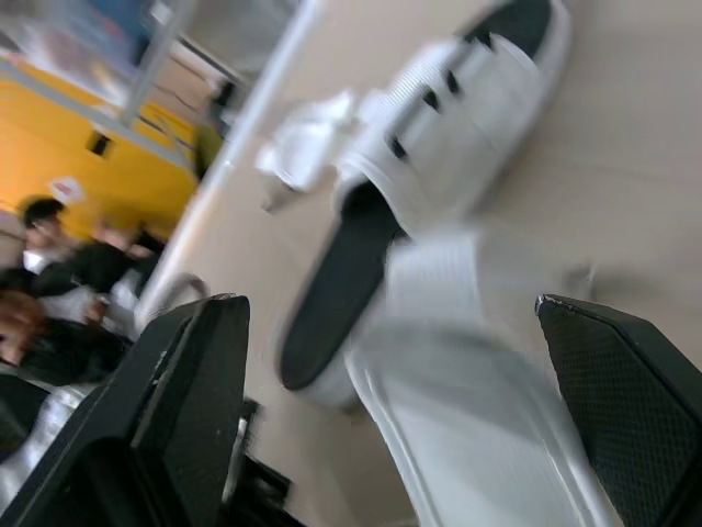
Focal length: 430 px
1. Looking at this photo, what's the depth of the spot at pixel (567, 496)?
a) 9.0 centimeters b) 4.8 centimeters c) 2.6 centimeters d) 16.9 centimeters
a) 9.0 centimeters
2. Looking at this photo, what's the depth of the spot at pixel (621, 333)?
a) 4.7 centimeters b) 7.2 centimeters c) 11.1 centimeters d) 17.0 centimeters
b) 7.2 centimeters
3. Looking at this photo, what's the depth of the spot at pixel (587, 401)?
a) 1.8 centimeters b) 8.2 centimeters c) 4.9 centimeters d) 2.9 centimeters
b) 8.2 centimeters
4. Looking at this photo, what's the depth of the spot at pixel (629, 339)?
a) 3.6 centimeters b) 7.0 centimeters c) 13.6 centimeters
b) 7.0 centimeters
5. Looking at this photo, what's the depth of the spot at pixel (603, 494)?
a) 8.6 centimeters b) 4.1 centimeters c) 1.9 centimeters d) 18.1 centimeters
a) 8.6 centimeters
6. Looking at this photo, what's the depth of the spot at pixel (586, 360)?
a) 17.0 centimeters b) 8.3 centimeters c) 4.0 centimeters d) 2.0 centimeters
b) 8.3 centimeters
